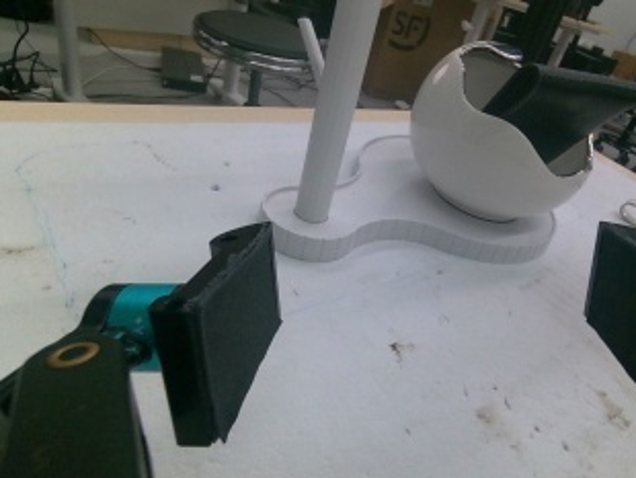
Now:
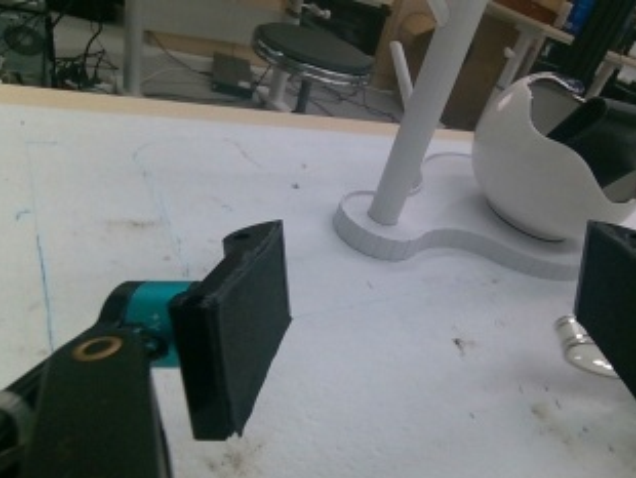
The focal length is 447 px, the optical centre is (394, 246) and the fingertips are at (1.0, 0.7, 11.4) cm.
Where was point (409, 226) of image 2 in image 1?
[341, 221]
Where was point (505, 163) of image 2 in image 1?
[443, 142]
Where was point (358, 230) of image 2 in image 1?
[281, 232]
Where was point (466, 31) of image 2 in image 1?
out of view
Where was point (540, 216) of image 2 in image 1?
[487, 196]
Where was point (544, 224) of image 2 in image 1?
[492, 205]
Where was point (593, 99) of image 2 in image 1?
[526, 66]
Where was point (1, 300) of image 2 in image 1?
out of view
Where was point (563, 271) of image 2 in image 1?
[514, 254]
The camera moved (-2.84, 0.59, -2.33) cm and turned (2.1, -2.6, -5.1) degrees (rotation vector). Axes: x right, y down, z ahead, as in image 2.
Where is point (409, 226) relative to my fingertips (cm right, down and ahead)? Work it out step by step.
Same point in image 1: (341, 221)
Lens distortion: small
Corrected for the turn = (341, 221) rotated by (-2.1, 2.6, 5.1) degrees = (363, 234)
Disparity in x = 363 - 409 = -46 px
Pixels from centre = 363 - 394 = -31 px
Depth = (focal length × move right - pixels from centre × move ahead) / disparity = (447 × (-2.84) - (-31) × (-2.33)) / (-46) = (-1269.48 - 72.23) / (-46) = -1341.71 / (-46) = 29.2 cm
Right of the camera = (x - centre x) × depth / focal length = (409 - 394) × 29.2 / 447 = 1.0 cm
Down from the camera = (y - centre y) × depth / focal length = (226 - 246) × 29.2 / 447 = -1.3 cm
Offset = (right, down, depth) - fingertips = (1.0, -1.3, 29.2) - (1.0, 0.7, 11.4) = (0.0, -2.0, 17.8) cm
Between the fingers? no
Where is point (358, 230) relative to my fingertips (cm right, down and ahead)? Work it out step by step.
Same point in image 1: (281, 232)
Lens distortion: small
Corrected for the turn = (281, 232) rotated by (-2.1, 2.6, 5.1) degrees = (303, 239)
Disparity in x = 303 - 358 = -55 px
Pixels from centre = 303 - 394 = -91 px
Depth = (focal length × move right - pixels from centre × move ahead) / disparity = (447 × (-2.84) - (-91) × (-2.33)) / (-55) = (-1269.48 - 212.03) / (-55) = -1481.51 / (-55) = 26.9 cm
Right of the camera = (x - centre x) × depth / focal length = (358 - 394) × 26.9 / 447 = -2.2 cm
Down from the camera = (y - centre y) × depth / focal length = (230 - 246) × 26.9 / 447 = -1.0 cm
Offset = (right, down, depth) - fingertips = (-2.2, -1.0, 26.9) - (1.0, 0.7, 11.4) = (-3.2, -1.7, 15.5) cm
Between the fingers? no
